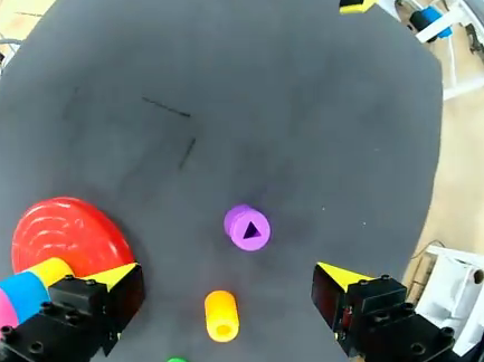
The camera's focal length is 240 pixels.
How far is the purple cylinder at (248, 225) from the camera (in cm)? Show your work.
True size ≈ 3.2 cm
Endpoints: (233, 241), (261, 213)
Size in the image = sqrt((261 - 233)^2 + (241 - 213)^2) = 40 px
Depth = focal length * true size / size in the image = 240 * 3.2 / 40 = 19.2 cm
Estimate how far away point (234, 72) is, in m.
0.233
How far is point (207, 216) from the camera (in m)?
0.228
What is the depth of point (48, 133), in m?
0.212
